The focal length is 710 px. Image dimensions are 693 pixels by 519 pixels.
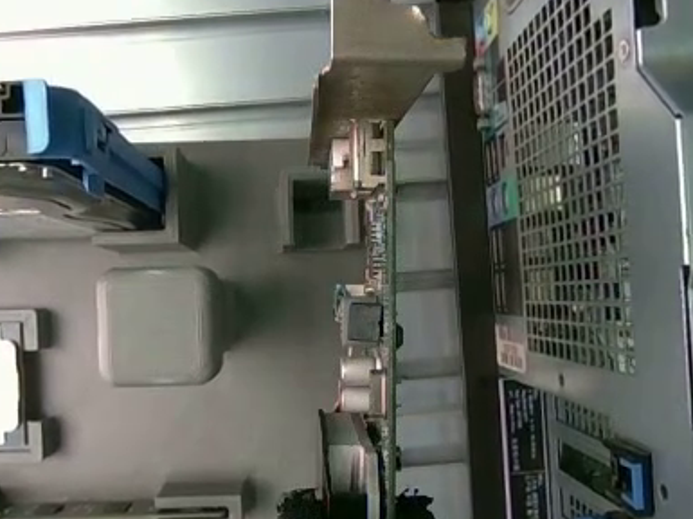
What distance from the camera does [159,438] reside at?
0.993 ft

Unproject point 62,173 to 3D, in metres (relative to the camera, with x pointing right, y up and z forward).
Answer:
(-0.069, 0.021, 0.172)

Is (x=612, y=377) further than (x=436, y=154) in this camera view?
No

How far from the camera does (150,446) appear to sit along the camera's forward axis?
0.992 feet

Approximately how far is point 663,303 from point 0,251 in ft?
0.863

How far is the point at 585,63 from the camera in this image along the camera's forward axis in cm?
19.9

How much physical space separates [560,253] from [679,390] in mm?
76

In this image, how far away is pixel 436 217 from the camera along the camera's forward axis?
31.9 centimetres

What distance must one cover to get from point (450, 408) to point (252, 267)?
10.8 centimetres

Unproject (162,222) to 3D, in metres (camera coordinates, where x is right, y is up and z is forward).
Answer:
(-0.071, 0.014, 0.274)

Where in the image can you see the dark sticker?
[530,464]

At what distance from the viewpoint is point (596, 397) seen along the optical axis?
203 millimetres

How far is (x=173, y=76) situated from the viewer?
0.318 meters

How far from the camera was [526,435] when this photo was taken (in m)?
0.300

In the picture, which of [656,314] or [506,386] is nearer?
[656,314]

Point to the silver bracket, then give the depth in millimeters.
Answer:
[377, 45], 126 millimeters

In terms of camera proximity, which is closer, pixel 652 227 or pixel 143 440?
pixel 652 227

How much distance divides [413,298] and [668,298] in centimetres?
16.3

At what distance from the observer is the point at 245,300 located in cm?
30.9
